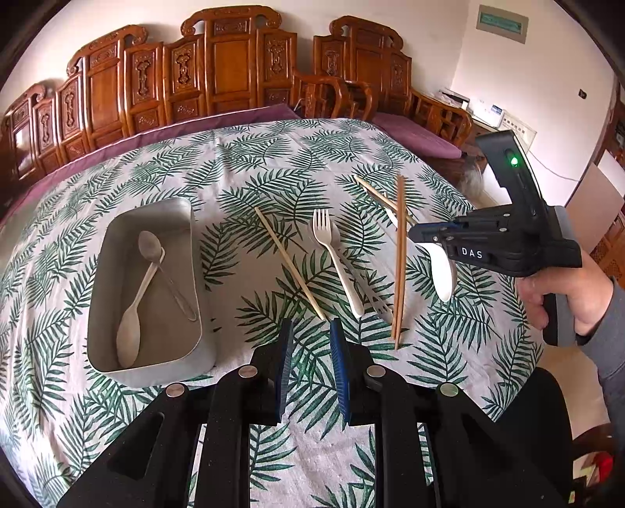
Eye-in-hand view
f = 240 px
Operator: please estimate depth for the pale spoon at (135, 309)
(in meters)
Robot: 0.200 m
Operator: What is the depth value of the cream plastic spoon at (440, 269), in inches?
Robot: 8.7 in
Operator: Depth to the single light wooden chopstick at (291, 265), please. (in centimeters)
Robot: 27.5 cm
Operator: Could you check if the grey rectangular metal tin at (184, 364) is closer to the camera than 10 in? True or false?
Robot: true
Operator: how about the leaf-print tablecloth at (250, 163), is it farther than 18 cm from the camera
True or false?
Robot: true
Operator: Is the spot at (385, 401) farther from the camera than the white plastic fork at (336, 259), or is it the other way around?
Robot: the white plastic fork at (336, 259)
